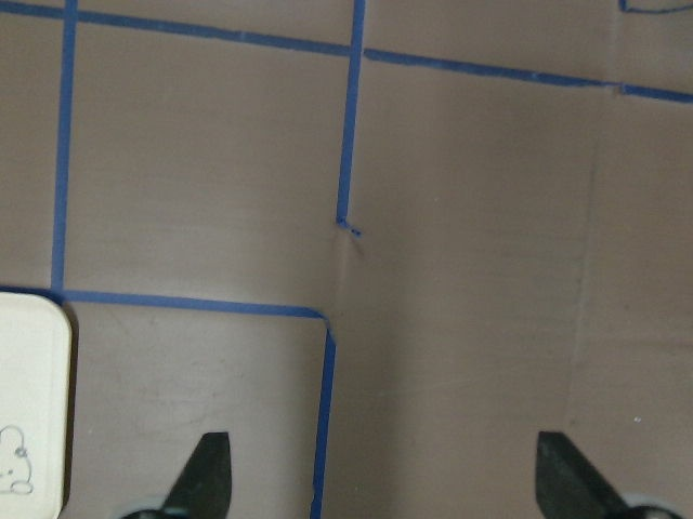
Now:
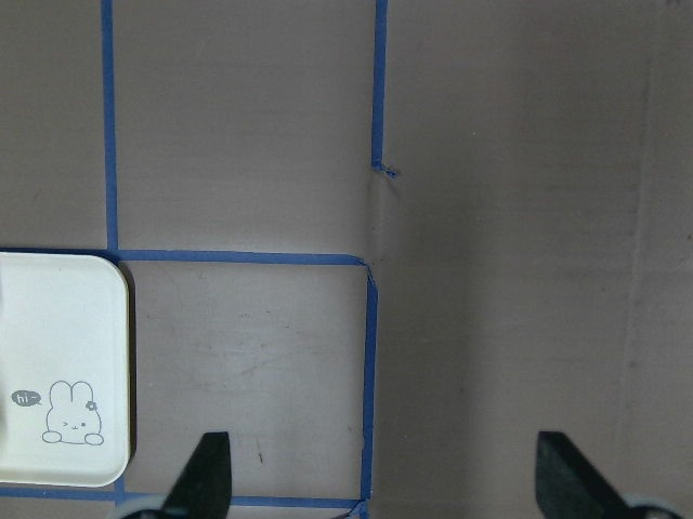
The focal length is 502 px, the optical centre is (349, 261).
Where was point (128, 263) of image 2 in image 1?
[73, 304]
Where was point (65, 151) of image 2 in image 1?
[11, 182]
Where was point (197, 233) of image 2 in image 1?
[152, 276]
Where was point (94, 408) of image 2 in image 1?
[24, 454]
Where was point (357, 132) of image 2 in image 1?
[325, 186]
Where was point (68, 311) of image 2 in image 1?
[3, 352]
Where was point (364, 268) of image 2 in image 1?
[323, 321]
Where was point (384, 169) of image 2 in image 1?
[349, 227]
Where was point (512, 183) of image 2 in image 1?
[471, 247]
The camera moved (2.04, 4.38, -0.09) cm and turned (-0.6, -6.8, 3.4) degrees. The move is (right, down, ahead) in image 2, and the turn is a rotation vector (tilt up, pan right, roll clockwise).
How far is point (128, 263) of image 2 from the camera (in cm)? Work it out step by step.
Match in image 1: (73, 304)
Lens distortion: small
Without the rotation = (73, 304) rotated by (0.6, 6.8, -3.4) degrees = (149, 310)
Disparity in y = 310 - 263 = 47 px
Pixels from centre = 310 - 261 = 49 px
Depth = (focal length * move down - pixels from centre * move ahead) / disparity = (502 * 4.38 - 49 * (-0.09)) / 47 = (2198.76 - (-4.41)) / 47 = 2203.17 / 47 = 46.9 cm
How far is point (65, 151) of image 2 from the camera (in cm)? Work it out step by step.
Match in image 1: (11, 182)
Lens distortion: small
Without the rotation = (11, 182) rotated by (0.6, 6.8, -3.4) degrees = (87, 199)
Disparity in y = 199 - 151 = 48 px
Pixels from centre = 199 - 261 = -62 px
Depth = (focal length * move down - pixels from centre * move ahead) / disparity = (502 * 4.38 - (-62) * (-0.09)) / 48 = (2198.76 - 5.58) / 48 = 2193.18 / 48 = 45.7 cm
